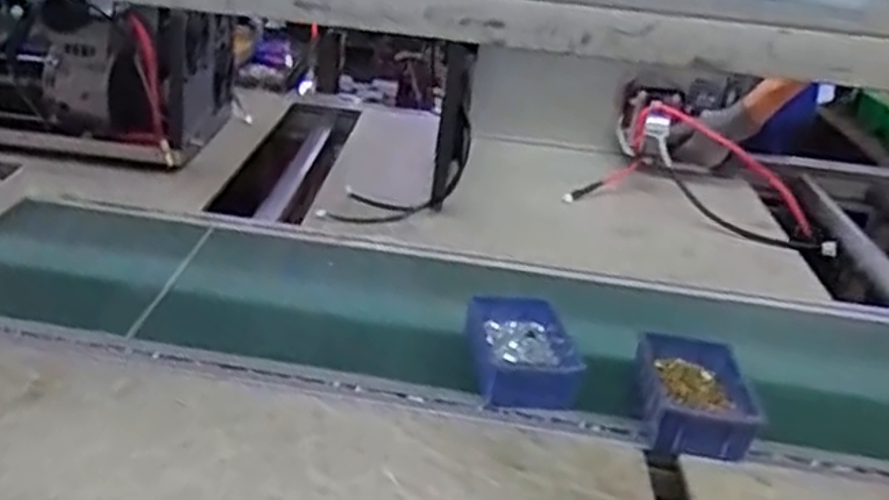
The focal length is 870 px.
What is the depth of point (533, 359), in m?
0.868
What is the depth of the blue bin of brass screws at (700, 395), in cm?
84.3
